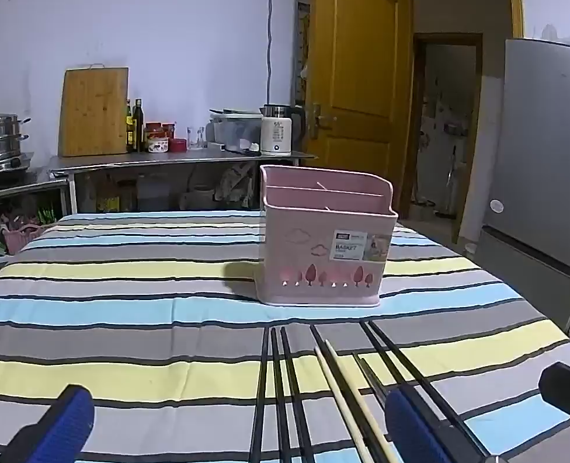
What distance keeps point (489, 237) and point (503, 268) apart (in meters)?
0.13

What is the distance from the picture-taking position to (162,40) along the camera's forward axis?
5.187 ft

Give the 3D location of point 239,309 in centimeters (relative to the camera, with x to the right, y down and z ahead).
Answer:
(-4.7, 8.2, 36.9)

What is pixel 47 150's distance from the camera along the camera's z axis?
141.9 cm

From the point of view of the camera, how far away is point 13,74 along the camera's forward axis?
1211 millimetres

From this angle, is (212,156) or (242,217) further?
(212,156)

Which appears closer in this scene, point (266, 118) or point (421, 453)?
point (421, 453)

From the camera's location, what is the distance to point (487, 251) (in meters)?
1.25

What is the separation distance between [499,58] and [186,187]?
2.78 m

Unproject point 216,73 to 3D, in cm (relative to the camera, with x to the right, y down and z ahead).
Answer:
(-34.1, -86.5, 178.8)

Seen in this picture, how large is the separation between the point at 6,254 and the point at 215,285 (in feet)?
3.78

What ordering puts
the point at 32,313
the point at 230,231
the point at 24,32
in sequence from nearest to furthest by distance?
the point at 32,313
the point at 230,231
the point at 24,32

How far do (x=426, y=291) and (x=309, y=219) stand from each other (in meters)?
0.21

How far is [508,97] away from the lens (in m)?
1.10

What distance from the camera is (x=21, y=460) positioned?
5.0 cm

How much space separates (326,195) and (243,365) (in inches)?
8.43

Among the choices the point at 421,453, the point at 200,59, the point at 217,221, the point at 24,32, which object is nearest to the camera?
the point at 421,453

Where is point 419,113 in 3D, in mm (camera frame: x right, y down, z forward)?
(1447, -1281, 3513)

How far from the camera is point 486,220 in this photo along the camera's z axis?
49.75 inches

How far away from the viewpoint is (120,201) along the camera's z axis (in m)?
1.59

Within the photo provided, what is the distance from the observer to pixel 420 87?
11.194ft

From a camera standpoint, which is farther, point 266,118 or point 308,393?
point 266,118

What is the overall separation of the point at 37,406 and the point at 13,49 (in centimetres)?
176.3
